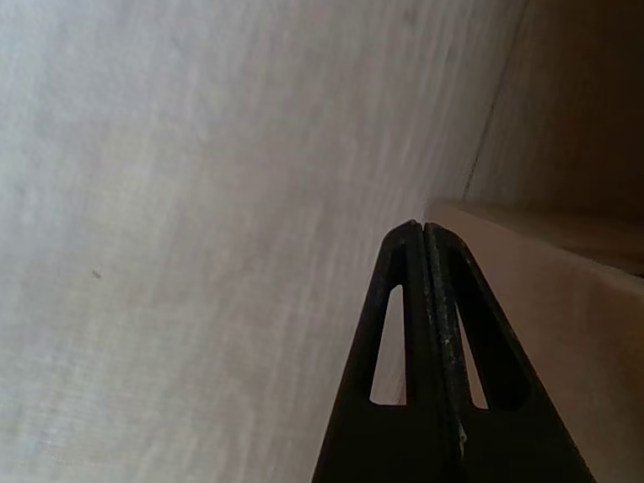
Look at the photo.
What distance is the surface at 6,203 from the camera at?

It's 17.7 centimeters away.

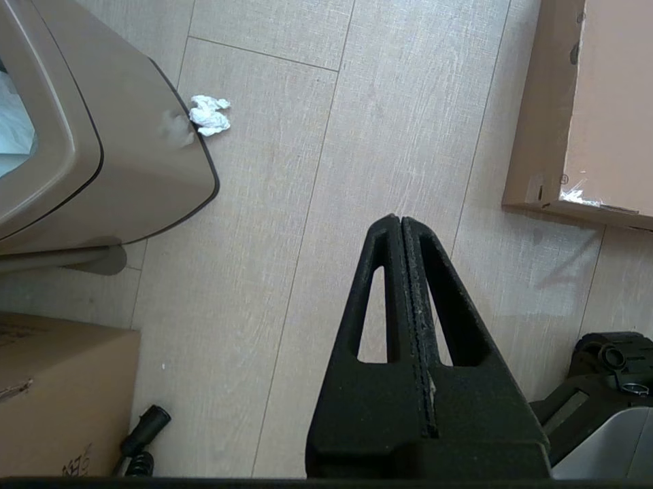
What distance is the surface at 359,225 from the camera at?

It's 58.8 centimeters away.

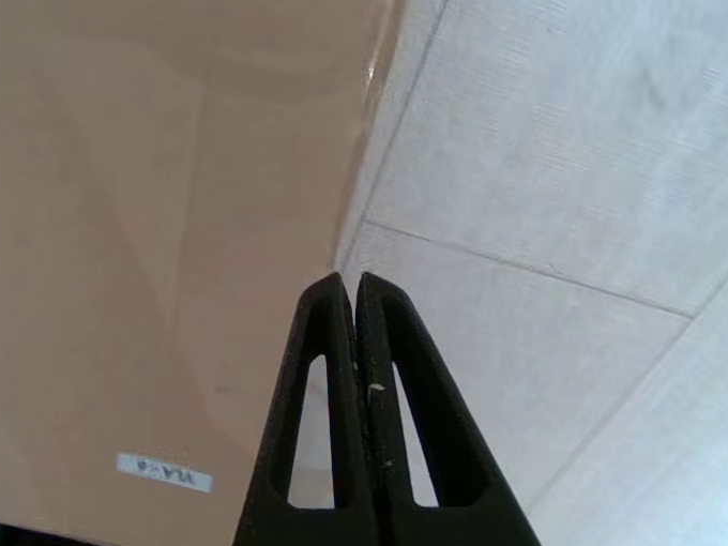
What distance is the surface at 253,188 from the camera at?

It's 21.7 centimeters away.

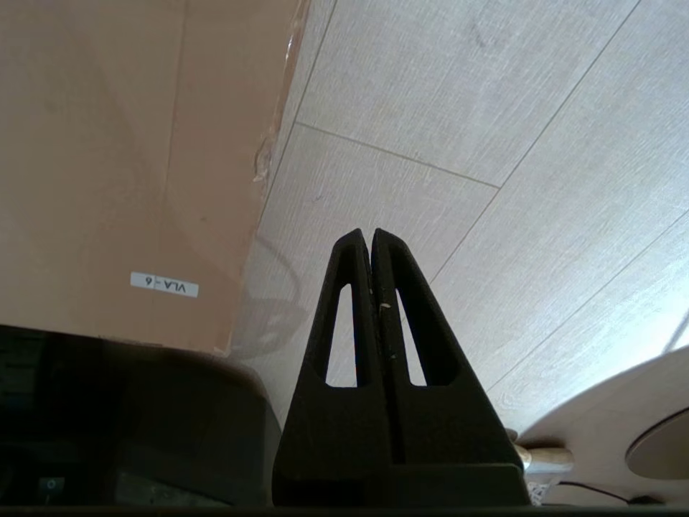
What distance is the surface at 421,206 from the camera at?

It's 45.0 centimeters away.

